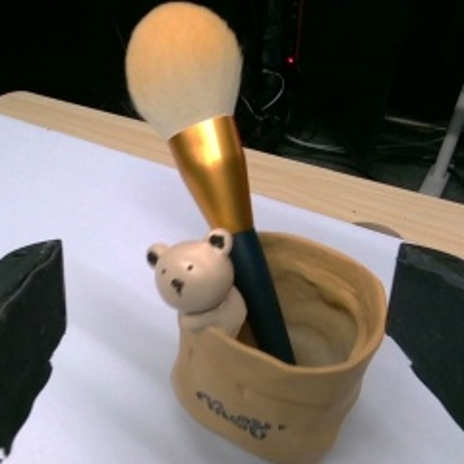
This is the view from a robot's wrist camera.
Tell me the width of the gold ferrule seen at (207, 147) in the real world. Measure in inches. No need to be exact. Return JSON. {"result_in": 1}
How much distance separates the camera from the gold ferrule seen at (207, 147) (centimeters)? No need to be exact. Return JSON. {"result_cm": 17}
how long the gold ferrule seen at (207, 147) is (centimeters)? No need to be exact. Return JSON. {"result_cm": 5}
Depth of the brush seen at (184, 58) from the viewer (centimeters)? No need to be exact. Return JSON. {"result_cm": 16}
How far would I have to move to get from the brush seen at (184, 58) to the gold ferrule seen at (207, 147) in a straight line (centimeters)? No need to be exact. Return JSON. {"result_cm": 3}
